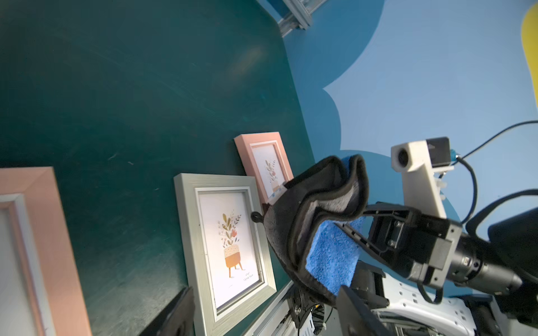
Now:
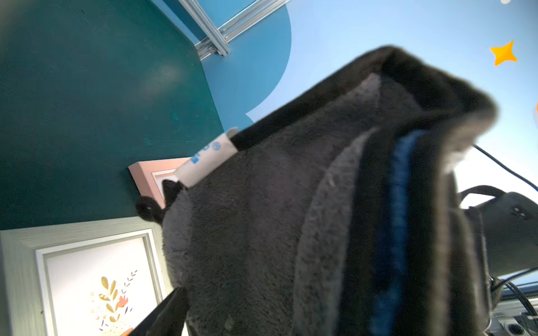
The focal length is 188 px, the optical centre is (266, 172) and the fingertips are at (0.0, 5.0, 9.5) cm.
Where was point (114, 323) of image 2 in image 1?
[230, 245]
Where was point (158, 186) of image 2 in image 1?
[252, 155]
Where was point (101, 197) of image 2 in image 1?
[219, 158]
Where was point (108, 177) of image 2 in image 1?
[222, 145]
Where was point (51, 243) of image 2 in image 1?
[201, 185]
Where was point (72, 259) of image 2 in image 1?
[210, 198]
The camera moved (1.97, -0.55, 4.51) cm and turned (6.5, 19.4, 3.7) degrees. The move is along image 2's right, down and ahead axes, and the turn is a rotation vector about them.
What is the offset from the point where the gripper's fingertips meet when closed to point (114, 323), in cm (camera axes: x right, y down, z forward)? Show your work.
Match in image 1: (230, 245)
Lens distortion: small
Without the rotation = (230, 245) rotated by (-6.5, -19.4, -3.7) degrees = (159, 288)
Parallax in x = 159 - 114 = 45 px
Pixels from centre = 159 - 266 = -107 px
Depth = (focal length * move right - pixels from centre * move ahead) / parallax = (188 * 1.97 - (-107) * 4.51) / 45 = (370.36 - (-482.57)) / 45 = 852.93 / 45 = 19.0 cm
Right of the camera: about -15.4 cm
Down from the camera: about 14.3 cm
Offset = (right, down, depth) - fingertips = (-15.4, 14.3, 19.0) - (0.0, 5.0, 9.5) = (-15.4, 9.3, 9.5) cm
Between the fingers? no
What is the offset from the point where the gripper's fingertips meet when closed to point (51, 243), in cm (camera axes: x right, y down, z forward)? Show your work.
Match in image 1: (201, 185)
Lens distortion: small
Without the rotation = (201, 185) rotated by (-6.5, -19.4, -3.7) degrees = (117, 219)
Parallax in x = 117 - 51 = 66 px
Pixels from centre = 117 - 266 = -149 px
Depth = (focal length * move right - pixels from centre * move ahead) / parallax = (188 * 1.97 - (-149) * 4.51) / 66 = (370.36 - (-671.99)) / 66 = 1042.35 / 66 = 15.8 cm
Right of the camera: about -18.1 cm
Down from the camera: about 5.5 cm
Offset = (right, down, depth) - fingertips = (-18.1, 5.5, 15.8) - (0.0, 5.0, 9.5) = (-18.1, 0.5, 6.3) cm
Between the fingers? no
